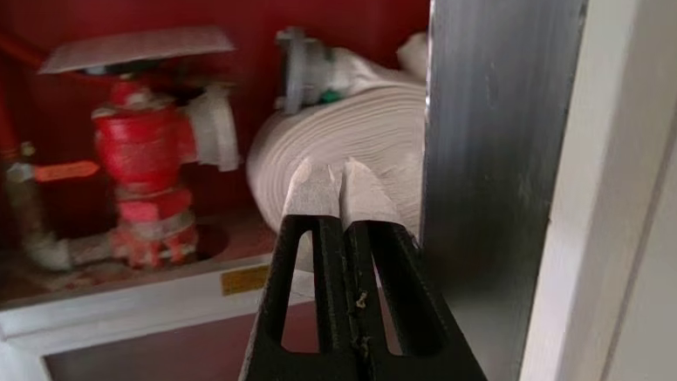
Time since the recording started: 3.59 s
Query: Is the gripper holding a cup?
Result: No, it isn't.
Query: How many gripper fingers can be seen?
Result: There are two gripper fingers.
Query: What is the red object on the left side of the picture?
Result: It is a red valve, like the kind used for a fire hose.
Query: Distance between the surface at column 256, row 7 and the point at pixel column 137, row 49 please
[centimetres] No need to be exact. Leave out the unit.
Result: 18
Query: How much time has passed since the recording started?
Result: 3.59 s have passed since the recording started.
